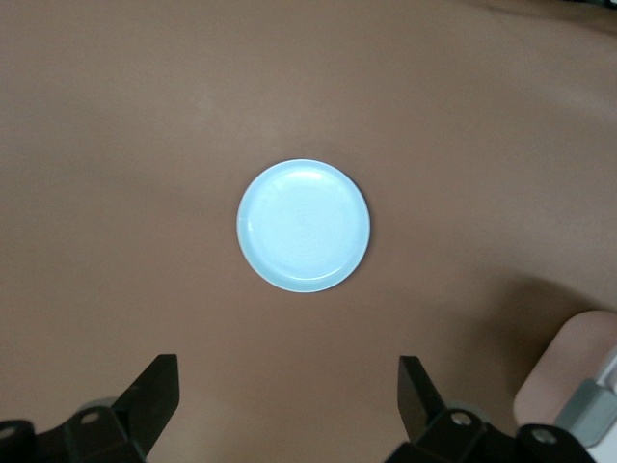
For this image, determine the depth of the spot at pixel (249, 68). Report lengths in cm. I'd say 51.8 cm.
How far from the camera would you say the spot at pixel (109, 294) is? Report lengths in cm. About 60.1 cm.
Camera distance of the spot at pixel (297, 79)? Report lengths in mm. 510 mm.
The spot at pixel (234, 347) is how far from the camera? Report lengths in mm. About 579 mm.
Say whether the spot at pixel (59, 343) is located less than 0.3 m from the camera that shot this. no
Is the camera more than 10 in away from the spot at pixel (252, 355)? yes
